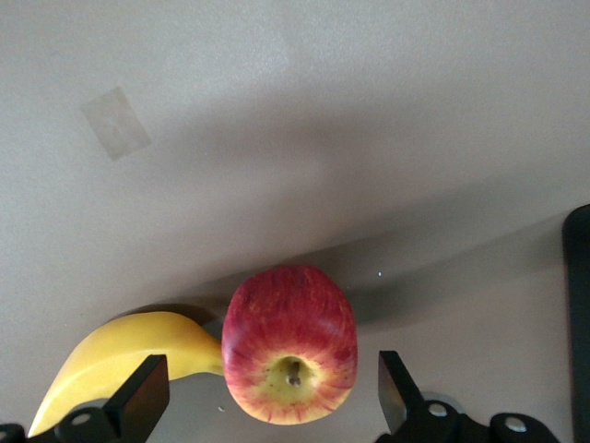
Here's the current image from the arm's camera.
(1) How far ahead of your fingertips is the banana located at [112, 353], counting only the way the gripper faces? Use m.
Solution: Something like 0.021 m.
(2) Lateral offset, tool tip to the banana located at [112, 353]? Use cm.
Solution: It's 8.7 cm to the left.
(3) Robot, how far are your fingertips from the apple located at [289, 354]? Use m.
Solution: 0.016 m away.
